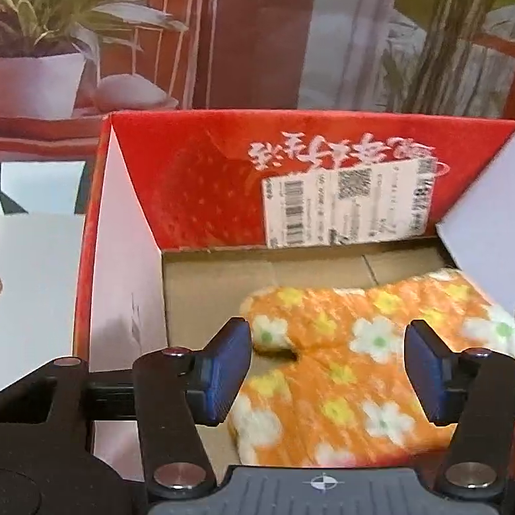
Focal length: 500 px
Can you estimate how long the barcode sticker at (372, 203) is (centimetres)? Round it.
13 centimetres.
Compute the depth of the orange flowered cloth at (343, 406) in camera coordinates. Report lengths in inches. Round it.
Close to 11 inches.
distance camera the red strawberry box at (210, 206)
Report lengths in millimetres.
Depth: 336 millimetres.
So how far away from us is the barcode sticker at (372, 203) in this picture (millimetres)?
Close to 373 millimetres.
